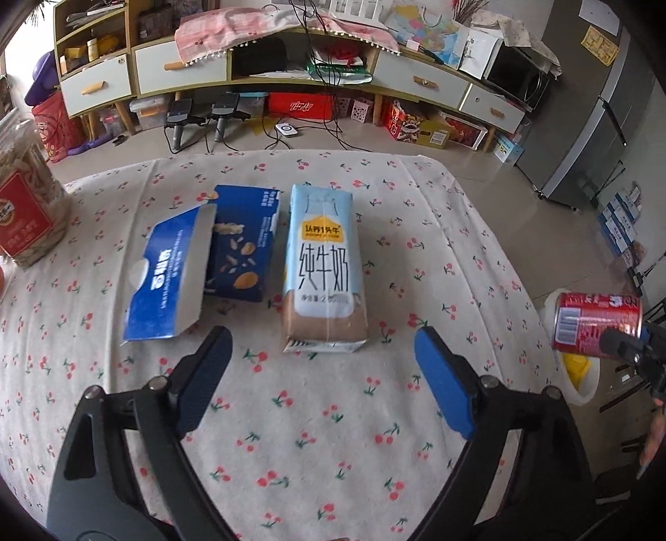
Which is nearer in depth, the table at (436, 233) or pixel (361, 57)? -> the table at (436, 233)
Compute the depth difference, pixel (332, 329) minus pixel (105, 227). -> About -0.040 metres.
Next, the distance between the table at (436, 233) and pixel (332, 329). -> Just about 0.163 metres.
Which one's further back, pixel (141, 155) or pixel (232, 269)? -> Pixel (141, 155) lies farther out.
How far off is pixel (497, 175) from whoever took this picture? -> Roughly 1.074 metres from the viewpoint.
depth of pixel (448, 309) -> Its depth is about 0.193 metres.
